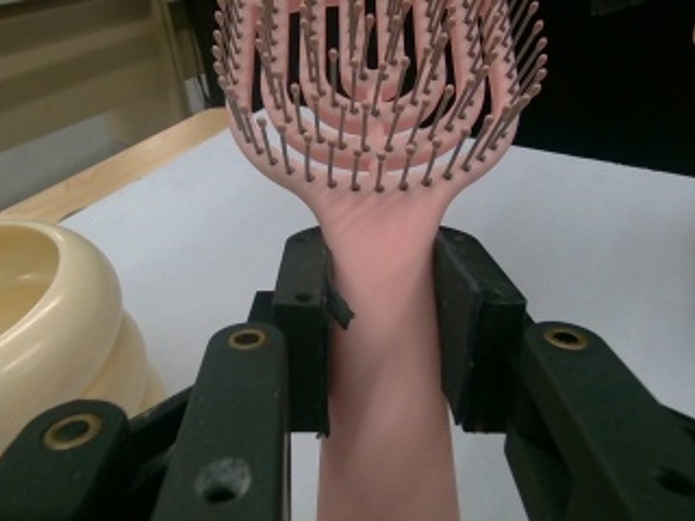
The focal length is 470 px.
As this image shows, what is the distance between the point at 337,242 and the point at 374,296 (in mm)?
13

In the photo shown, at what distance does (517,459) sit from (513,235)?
262 millimetres

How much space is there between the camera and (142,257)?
1.026 ft

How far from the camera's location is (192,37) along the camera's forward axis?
1691mm

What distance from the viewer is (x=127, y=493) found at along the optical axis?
2.29 inches

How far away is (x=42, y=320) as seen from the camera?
131mm

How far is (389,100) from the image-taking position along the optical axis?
9.7 centimetres

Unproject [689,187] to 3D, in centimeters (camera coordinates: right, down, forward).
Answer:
(25.4, -5.4, 35.8)

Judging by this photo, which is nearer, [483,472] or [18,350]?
[18,350]

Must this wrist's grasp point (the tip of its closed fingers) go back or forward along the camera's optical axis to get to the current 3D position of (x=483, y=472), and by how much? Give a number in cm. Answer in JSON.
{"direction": "forward", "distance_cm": 8.0}

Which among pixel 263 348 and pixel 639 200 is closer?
pixel 263 348

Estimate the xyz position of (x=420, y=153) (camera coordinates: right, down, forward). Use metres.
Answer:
(0.014, -0.021, 0.091)

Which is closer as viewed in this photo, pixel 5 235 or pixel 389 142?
pixel 389 142

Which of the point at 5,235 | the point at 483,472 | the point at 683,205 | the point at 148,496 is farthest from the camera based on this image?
the point at 683,205

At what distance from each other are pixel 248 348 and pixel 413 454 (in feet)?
0.14

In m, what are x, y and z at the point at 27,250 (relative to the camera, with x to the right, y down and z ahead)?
(-0.121, -0.004, 0.172)

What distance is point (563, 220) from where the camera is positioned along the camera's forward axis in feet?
1.09

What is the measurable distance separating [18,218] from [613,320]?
45.4 centimetres

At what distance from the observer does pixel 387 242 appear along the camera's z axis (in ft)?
0.31

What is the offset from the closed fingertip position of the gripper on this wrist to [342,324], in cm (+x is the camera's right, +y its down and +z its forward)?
(-0.7, 0.6, -2.3)

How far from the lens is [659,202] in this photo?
34.4cm

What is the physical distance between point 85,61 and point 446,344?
166.7cm

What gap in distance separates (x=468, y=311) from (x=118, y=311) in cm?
12.8

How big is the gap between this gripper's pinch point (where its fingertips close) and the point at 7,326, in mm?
160

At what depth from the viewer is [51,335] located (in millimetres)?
131

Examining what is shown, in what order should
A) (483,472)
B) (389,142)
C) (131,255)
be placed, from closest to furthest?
1. (389,142)
2. (483,472)
3. (131,255)

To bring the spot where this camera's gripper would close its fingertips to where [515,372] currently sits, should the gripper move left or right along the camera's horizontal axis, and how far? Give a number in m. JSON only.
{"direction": "right", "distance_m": 0.022}
